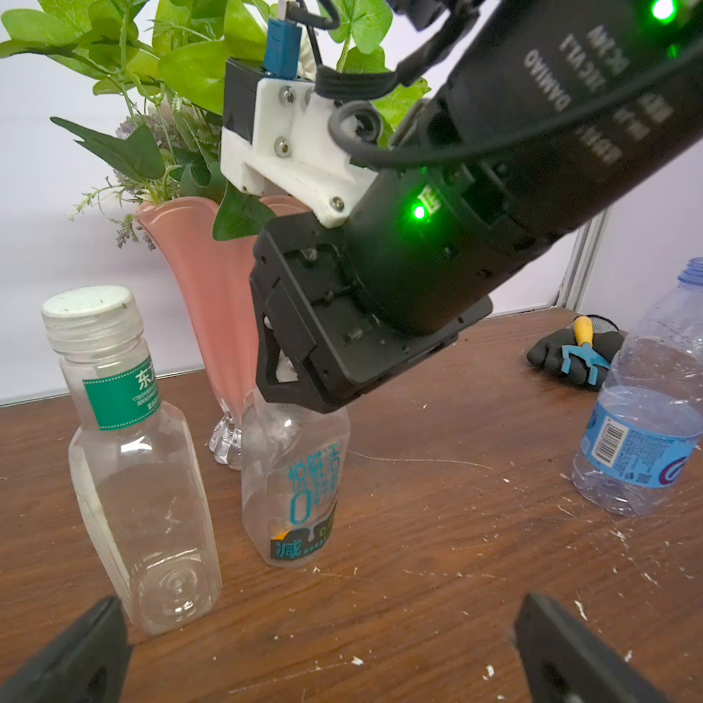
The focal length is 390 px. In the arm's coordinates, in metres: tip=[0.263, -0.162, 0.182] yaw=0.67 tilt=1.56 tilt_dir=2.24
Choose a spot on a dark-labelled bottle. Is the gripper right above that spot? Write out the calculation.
Dark-labelled bottle: at (297, 487)
Spot straight below the gripper: below the picture
Offset right in the picture: about -0.010 m
Offset up in the picture: about 0.145 m
Picture right, in the arm's axes = (cos(yaw), sin(yaw)) = (cos(0.67), sin(0.67)) = (0.784, 0.621)
Picture up, in the arm's axes = (-sin(yaw), cos(yaw)) = (-0.621, 0.784)
Move = offset right * picture right + offset up * picture up = -0.010 * (0.784, 0.621) + 0.145 * (-0.621, 0.784) = (-0.098, 0.107) m
New position = tip + move = (0.263, -0.162) + (-0.098, 0.107) = (0.165, -0.055) m
Distance to move = sqrt((-0.098)^2 + 0.107^2) = 0.145 m
Lined up (within 0.02 m)? 0.145 >= 0.02, so no
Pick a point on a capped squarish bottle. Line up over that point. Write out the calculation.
Capped squarish bottle: at (148, 487)
Spot straight below the gripper: below the picture
Offset right in the picture: about -0.089 m
Offset up in the picture: about 0.101 m
Picture right, in the arm's axes = (cos(yaw), sin(yaw)) = (cos(0.67), sin(0.67)) = (0.784, 0.621)
Picture up, in the arm's axes = (-sin(yaw), cos(yaw)) = (-0.621, 0.784)
Move = offset right * picture right + offset up * picture up = -0.089 * (0.784, 0.621) + 0.101 * (-0.621, 0.784) = (-0.132, 0.024) m
New position = tip + move = (0.263, -0.162) + (-0.132, 0.024) = (0.131, -0.138) m
Distance to move = sqrt((-0.132)^2 + 0.024^2) = 0.134 m
Already lined up (within 0.02 m)? 0.134 >= 0.02, so no
